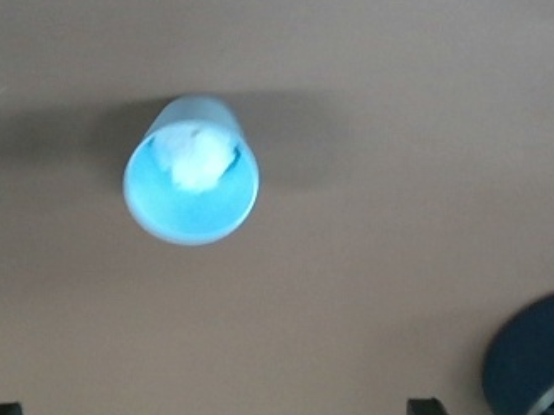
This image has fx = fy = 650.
Locate a pale grey-blue cup and estimate the distance from the camera (centimeters). Answer: x=193, y=170, 44.0 centimeters
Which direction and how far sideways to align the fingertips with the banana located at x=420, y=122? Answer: not in frame
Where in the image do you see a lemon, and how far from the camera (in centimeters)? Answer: no lemon in this image
